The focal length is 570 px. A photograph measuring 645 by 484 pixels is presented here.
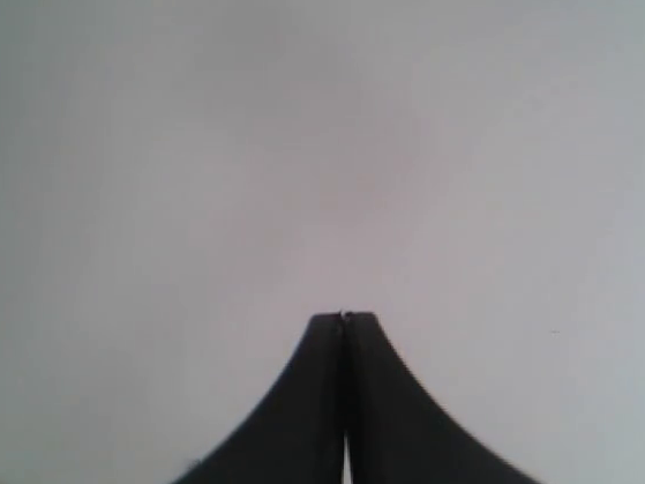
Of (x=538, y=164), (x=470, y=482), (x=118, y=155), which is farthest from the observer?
(x=118, y=155)

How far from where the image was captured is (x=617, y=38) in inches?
19.90

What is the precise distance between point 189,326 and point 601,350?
0.44 meters

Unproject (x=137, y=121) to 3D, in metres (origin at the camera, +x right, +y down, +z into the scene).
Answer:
(-0.197, -0.129, 0.608)

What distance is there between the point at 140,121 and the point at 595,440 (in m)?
0.59

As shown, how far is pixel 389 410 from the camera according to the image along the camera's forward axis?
81mm

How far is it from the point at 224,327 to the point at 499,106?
38.6cm

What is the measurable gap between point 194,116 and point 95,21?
0.13 m

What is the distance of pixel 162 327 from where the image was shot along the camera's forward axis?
2.169 feet

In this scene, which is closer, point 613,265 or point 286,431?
point 286,431

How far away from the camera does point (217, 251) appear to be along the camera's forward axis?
65.1 cm

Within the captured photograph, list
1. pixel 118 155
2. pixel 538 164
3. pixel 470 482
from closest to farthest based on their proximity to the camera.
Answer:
pixel 470 482
pixel 538 164
pixel 118 155

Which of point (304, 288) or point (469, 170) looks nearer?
point (469, 170)

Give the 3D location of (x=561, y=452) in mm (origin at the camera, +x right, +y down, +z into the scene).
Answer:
(255, 223, 624)

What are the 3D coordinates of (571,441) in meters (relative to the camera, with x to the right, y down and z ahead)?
(0.265, 0.211, 0.620)

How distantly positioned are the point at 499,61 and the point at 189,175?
34.1 centimetres

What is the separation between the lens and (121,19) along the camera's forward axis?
1.852 ft

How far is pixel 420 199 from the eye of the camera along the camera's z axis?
1.848 feet

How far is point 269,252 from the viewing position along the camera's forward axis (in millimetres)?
646

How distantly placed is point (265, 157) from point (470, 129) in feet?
0.69

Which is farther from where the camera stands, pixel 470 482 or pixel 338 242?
pixel 338 242

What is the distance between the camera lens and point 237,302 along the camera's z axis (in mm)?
665

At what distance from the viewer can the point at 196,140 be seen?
23.99 inches
